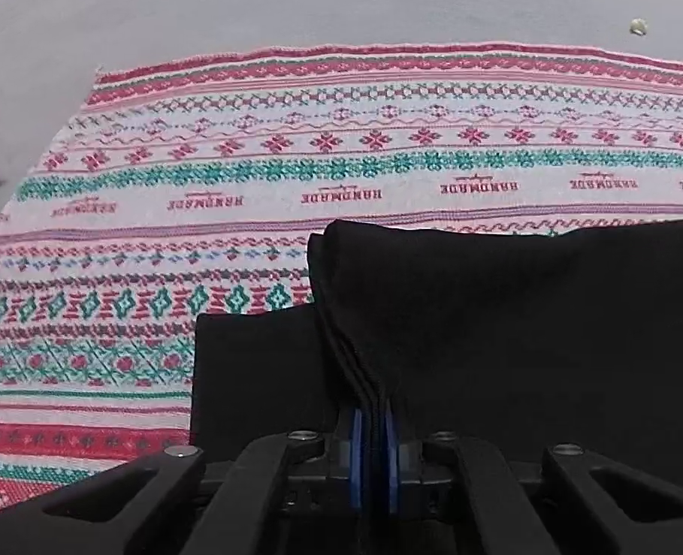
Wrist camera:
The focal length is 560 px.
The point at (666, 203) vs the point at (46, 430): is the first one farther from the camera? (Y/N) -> Y
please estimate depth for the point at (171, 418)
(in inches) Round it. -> about 8 inches
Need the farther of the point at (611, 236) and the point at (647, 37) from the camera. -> the point at (647, 37)
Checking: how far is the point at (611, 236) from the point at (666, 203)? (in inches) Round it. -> about 4 inches
